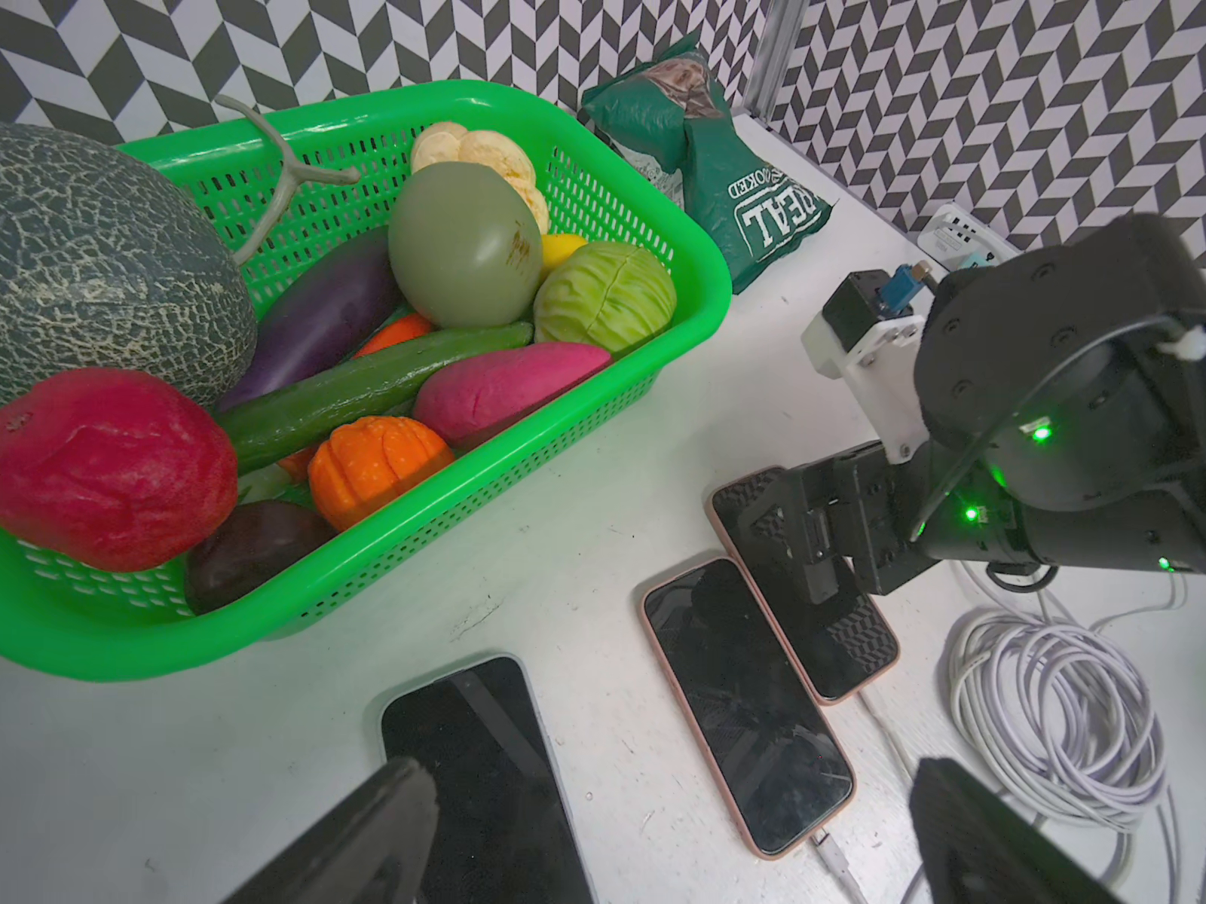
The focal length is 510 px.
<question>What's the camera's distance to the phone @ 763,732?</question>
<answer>11.1 in</answer>
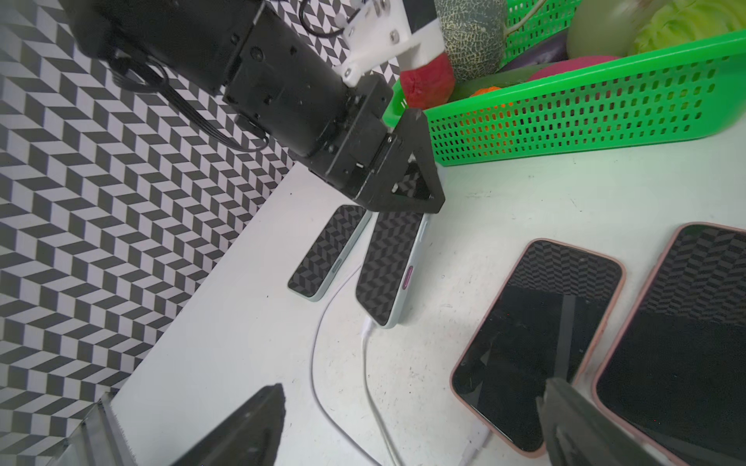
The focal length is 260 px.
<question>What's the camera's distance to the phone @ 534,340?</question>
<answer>7.3 in</answer>
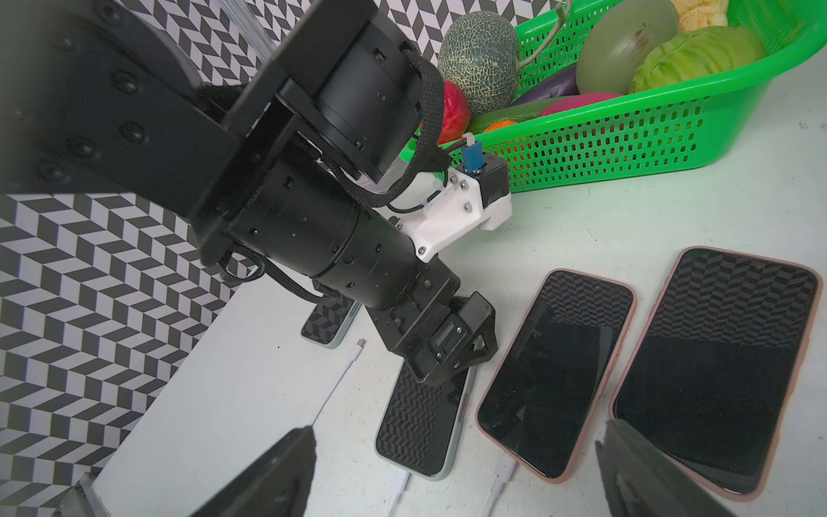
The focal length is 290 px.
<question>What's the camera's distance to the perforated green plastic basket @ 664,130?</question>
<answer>9.5 in</answer>
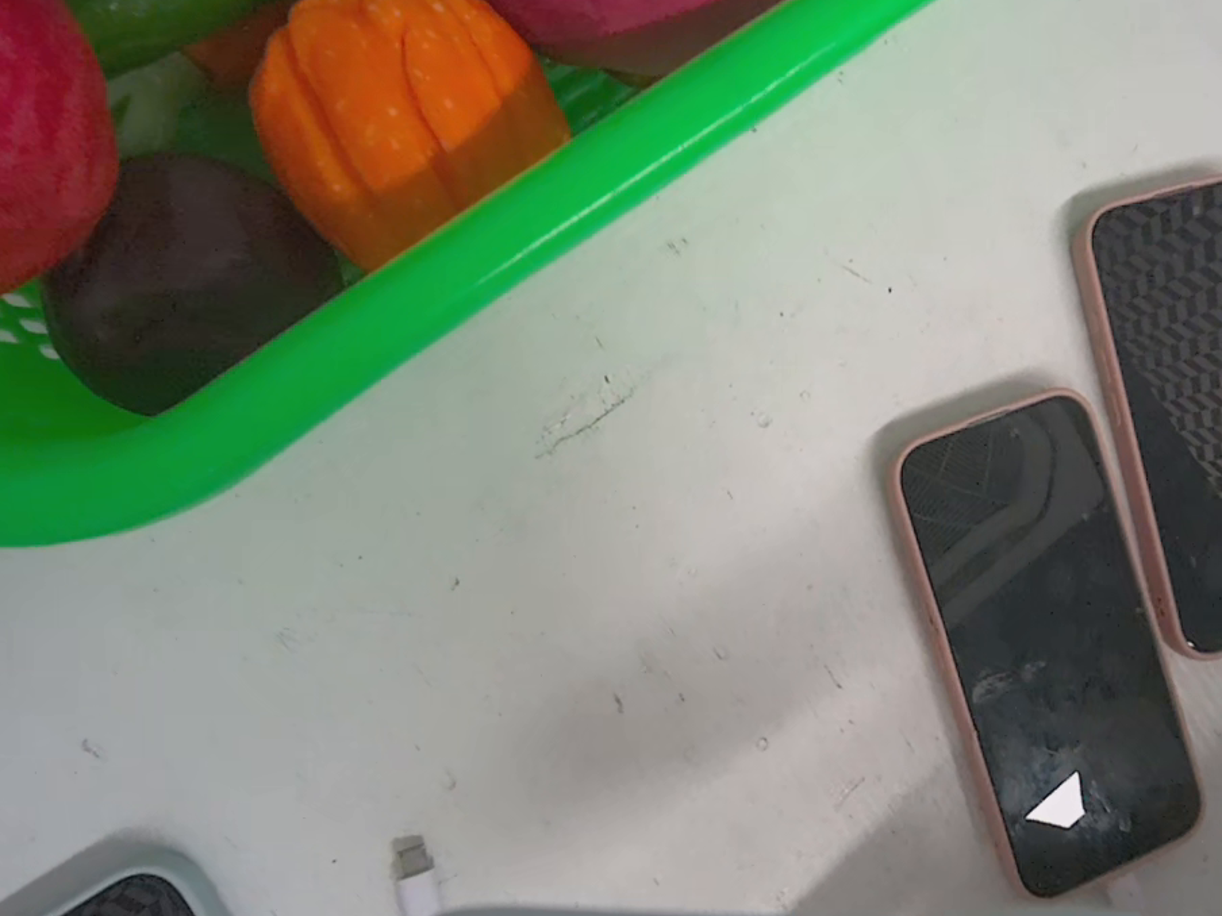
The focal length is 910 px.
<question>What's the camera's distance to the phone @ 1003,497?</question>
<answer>11.7 in</answer>
